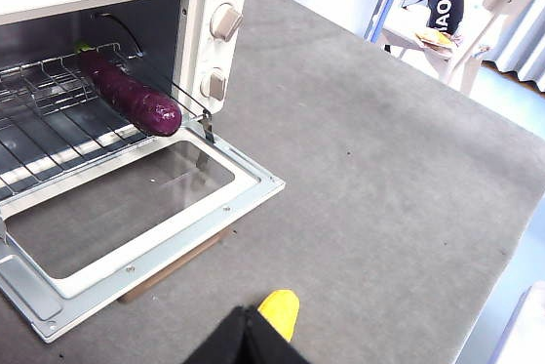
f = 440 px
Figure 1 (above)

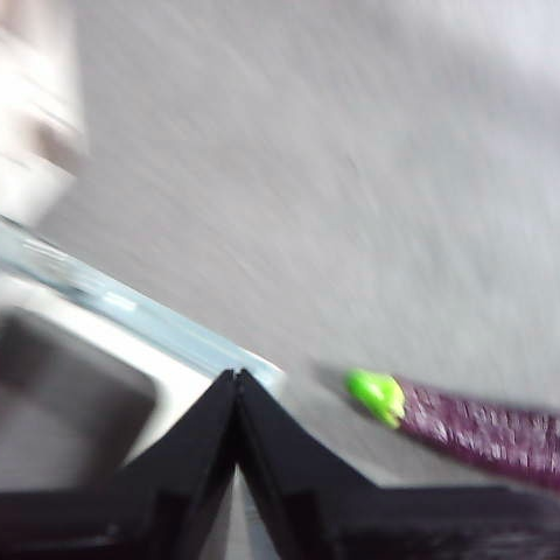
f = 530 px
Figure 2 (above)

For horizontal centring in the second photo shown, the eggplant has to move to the left.
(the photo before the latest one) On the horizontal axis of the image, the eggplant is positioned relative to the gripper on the left.
